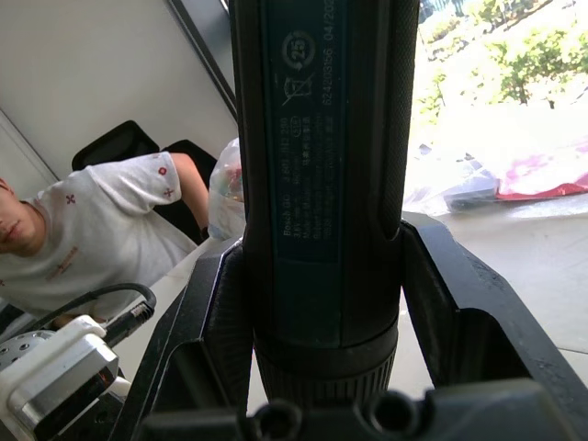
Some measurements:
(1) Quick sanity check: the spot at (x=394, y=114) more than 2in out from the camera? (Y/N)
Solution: Y
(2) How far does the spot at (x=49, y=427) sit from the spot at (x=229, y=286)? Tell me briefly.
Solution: 5.7in
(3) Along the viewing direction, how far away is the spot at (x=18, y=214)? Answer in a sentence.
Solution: The spot at (x=18, y=214) sits about 31.3in away.
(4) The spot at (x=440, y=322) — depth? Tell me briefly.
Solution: Somewhere near 2.5in.
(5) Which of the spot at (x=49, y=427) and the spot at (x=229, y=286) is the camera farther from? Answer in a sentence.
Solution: That would be the spot at (x=49, y=427).
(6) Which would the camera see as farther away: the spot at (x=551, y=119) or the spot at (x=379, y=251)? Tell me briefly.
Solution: The spot at (x=551, y=119), by depth.
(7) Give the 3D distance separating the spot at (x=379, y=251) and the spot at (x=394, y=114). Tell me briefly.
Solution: 1.0in or so.
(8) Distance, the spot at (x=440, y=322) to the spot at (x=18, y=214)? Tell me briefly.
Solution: approx 38.5in
